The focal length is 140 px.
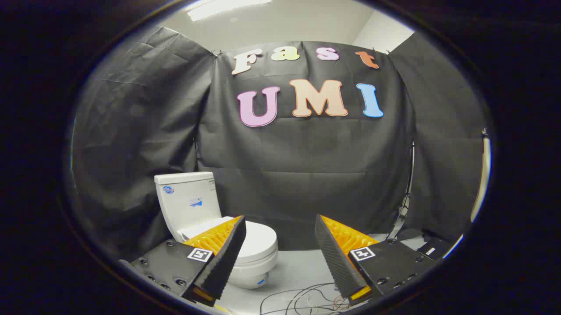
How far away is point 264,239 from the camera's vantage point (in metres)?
0.50

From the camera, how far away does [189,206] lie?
0.57 meters

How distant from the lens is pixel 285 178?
0.84 metres

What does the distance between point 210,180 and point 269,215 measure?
446mm

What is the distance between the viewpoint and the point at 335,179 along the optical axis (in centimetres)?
79.6

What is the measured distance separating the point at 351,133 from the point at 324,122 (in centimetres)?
17.5

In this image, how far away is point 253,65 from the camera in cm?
83.8

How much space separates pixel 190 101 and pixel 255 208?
0.98 meters

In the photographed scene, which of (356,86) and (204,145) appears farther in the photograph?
(204,145)

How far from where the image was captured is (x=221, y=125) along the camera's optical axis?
911 millimetres

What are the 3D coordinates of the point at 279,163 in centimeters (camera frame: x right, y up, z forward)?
(-3.1, -0.1, 84.7)

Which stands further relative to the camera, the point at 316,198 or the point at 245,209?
the point at 245,209

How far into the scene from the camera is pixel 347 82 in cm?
75.4

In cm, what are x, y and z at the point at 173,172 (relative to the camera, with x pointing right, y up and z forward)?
(-66.2, -6.1, 67.2)

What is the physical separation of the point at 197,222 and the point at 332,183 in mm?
786

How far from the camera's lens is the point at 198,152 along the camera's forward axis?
35.53 inches
